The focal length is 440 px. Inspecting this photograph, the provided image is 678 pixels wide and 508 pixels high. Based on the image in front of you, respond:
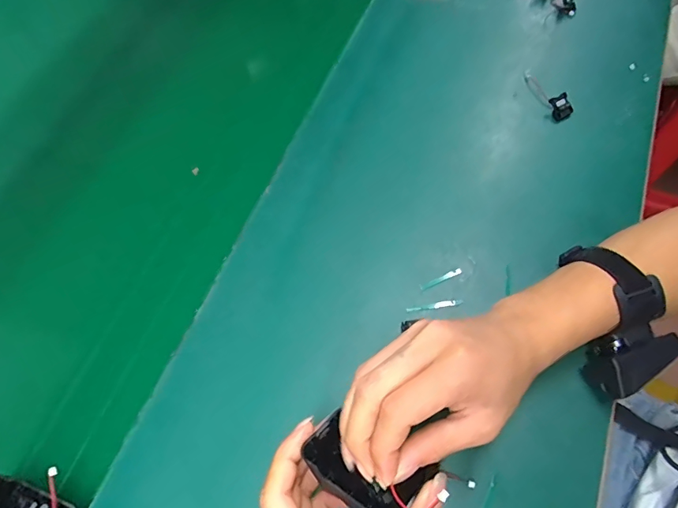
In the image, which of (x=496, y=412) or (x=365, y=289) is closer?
(x=496, y=412)

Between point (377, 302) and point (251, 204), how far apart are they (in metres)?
0.164

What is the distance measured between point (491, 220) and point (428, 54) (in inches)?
8.49

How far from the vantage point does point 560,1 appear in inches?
19.82

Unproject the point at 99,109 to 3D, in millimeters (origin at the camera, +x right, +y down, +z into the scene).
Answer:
(-274, -167, 540)

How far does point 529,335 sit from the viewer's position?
0.879 ft

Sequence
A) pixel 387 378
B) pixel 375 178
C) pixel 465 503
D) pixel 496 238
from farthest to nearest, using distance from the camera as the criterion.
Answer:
pixel 375 178 → pixel 496 238 → pixel 465 503 → pixel 387 378

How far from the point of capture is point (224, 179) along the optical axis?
1.533 ft

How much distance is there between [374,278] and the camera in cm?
39.3

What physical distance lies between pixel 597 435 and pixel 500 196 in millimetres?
224

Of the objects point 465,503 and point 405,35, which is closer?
point 465,503

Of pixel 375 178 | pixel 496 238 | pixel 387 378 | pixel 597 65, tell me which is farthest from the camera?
pixel 597 65

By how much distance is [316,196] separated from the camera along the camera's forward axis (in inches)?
17.10

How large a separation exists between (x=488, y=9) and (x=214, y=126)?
356 mm

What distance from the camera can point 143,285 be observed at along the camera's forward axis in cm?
44.8

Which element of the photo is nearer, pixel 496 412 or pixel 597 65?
pixel 496 412

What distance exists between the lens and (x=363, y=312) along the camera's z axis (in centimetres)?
38.6

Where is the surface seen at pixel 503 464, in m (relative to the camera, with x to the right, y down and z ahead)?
(0.123, 0.157, 0.320)

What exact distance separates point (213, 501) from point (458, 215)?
31.3 cm

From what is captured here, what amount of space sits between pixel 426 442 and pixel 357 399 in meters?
0.048

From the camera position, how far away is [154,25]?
0.579 metres

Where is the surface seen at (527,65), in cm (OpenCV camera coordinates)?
(21.4, -21.4, 48.1)

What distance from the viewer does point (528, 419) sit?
331 mm
